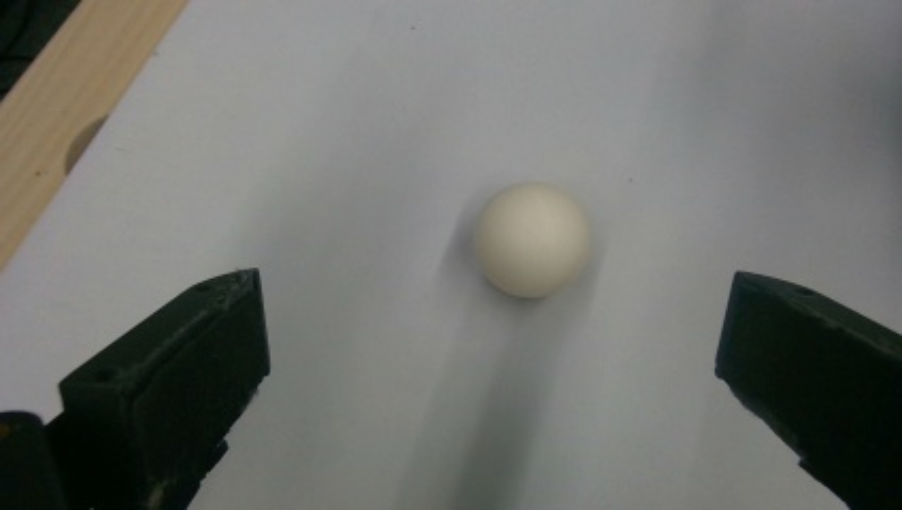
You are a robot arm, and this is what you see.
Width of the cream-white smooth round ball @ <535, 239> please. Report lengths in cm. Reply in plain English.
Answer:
From the image, the width of the cream-white smooth round ball @ <535, 239> is estimated at 3.9 centimeters.
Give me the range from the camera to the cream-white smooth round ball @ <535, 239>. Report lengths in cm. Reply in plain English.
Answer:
The camera sees the cream-white smooth round ball @ <535, 239> at a depth of 14.6 centimeters.
